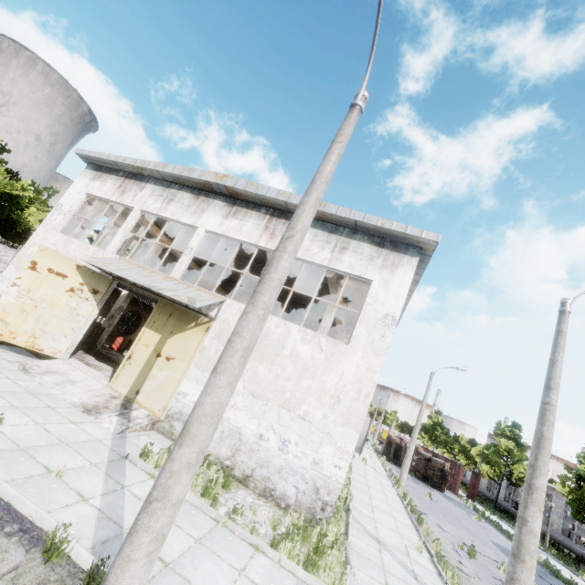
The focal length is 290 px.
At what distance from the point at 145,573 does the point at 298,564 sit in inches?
168

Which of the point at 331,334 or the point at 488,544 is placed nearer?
the point at 488,544

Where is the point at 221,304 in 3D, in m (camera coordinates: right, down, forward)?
(-2.82, 0.49, 11.66)

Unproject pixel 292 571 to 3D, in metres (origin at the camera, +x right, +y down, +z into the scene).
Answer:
(0.01, 5.77, 6.04)

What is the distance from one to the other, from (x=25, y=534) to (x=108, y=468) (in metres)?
2.68

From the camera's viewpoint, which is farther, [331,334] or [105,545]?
[331,334]

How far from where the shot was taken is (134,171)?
15734 mm

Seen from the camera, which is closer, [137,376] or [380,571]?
[380,571]

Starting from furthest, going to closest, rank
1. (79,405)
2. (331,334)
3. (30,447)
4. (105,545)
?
(331,334)
(79,405)
(30,447)
(105,545)

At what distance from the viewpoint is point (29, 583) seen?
11.7 feet

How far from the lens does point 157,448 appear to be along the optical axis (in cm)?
868

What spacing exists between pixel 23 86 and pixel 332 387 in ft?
310

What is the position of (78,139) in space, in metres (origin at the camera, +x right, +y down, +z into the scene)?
(-57.25, -40.89, 78.12)

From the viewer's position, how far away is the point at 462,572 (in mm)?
10383

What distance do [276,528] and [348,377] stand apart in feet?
15.0

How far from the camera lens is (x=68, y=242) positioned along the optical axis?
1479 cm

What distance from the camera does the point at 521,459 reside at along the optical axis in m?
32.9

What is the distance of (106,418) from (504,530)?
2853 centimetres

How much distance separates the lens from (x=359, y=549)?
335 inches

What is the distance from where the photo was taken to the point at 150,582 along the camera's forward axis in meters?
4.34

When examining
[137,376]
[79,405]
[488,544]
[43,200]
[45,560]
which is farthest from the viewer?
[43,200]

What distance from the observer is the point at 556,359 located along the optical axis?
8227 millimetres

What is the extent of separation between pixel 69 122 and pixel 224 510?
96.6m
